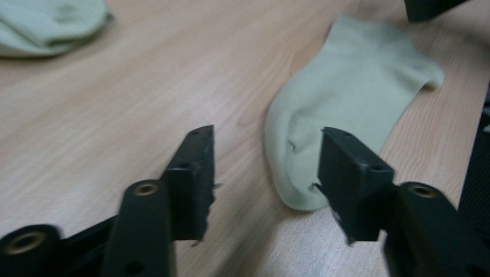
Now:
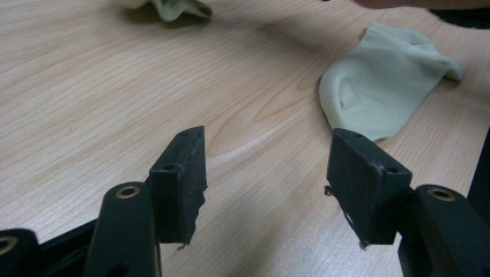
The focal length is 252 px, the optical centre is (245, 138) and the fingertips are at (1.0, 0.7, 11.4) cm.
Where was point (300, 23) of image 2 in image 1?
[249, 22]
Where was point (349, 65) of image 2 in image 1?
[304, 89]
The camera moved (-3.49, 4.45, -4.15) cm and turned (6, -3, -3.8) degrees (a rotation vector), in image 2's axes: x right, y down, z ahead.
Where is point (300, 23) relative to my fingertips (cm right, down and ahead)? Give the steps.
Same point in image 1: (249, 22)
Lens distortion: small
Corrected for the turn = (249, 22) rotated by (-6, 3, 3.8) degrees = (268, 53)
Shift in x = 268 - 300 = -32 px
Pixels from centre = 268 - 245 = 23 px
Depth = (focal length * move right - pixels from centre * move ahead) / shift = (252 * (-3.49) - 23 * (-4.15)) / (-32) = (-879.48 - (-95.45)) / (-32) = -784.03 / (-32) = 24.5 cm
Right of the camera ≈ 5.4 cm
Down from the camera ≈ -11.4 cm
Offset = (right, down, depth) - fingertips = (5.4, -11.4, 24.5) - (1.0, 0.7, 11.4) = (4.4, -12.1, 13.1) cm
Would the fingertips close on that exact spot? no
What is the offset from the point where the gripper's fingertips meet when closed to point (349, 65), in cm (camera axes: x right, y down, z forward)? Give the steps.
Same point in image 1: (304, 89)
Lens distortion: small
Corrected for the turn = (304, 89) rotated by (-6, 3, 3.8) degrees = (319, 120)
Shift in y = 120 - 65 = 55 px
Pixels from centre = 120 - 138 = -18 px
Depth = (focal length * move down - pixels from centre * move ahead) / shift = (252 * 4.45 - (-18) * (-4.15)) / 55 = (1121.4 - 74.7) / 55 = 1046.7 / 55 = 19.0 cm
Right of the camera = (x - centre x) * depth / focal length = (349 - 245) * 19.0 / 252 = 7.8 cm
Down from the camera = (y - centre y) * depth / focal length = (65 - 138) * 19.0 / 252 = -5.5 cm
Offset = (right, down, depth) - fingertips = (7.8, -5.5, 19.0) - (1.0, 0.7, 11.4) = (6.8, -6.2, 7.6) cm
Would the fingertips close on that exact spot? no
